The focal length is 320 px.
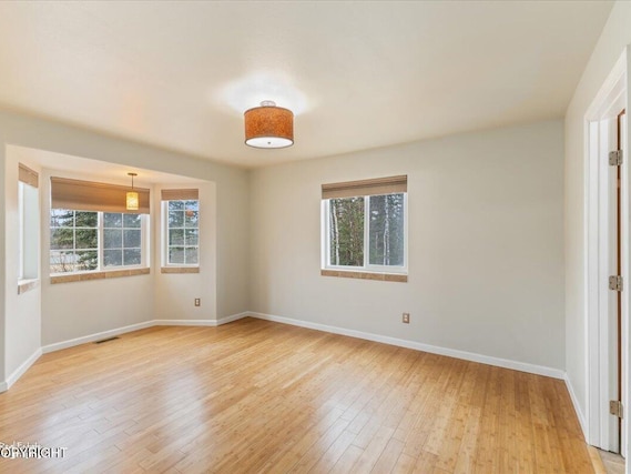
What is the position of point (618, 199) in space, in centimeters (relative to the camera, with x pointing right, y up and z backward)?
(183, 23, -203)

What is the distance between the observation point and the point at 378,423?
235cm

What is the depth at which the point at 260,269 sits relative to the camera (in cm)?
525

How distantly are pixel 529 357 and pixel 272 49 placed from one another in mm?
3590

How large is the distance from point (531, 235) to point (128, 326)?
16.7 ft

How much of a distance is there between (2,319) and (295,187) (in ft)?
11.7

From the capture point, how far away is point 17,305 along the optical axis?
2.97 metres

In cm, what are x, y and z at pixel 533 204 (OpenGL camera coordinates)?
(213, 32, -324)

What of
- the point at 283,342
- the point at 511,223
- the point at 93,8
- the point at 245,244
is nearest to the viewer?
the point at 93,8

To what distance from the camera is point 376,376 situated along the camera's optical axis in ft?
10.3

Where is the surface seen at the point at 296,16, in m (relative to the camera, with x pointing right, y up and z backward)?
(-0.10, 1.12, -1.61)

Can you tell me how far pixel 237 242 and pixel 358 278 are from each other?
2064 mm

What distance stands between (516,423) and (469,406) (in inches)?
12.5

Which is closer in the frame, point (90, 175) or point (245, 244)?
point (90, 175)

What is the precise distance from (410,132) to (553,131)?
1.30 m

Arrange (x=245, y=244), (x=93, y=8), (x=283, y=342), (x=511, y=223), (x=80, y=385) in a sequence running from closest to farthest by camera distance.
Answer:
(x=93, y=8)
(x=80, y=385)
(x=511, y=223)
(x=283, y=342)
(x=245, y=244)

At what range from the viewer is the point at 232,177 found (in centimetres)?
500

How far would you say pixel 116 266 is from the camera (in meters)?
4.45

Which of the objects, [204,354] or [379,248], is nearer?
[204,354]

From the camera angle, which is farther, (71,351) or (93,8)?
(71,351)

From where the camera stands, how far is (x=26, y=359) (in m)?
3.15

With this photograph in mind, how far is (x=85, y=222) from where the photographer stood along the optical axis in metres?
4.14

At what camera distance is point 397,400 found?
2691 mm
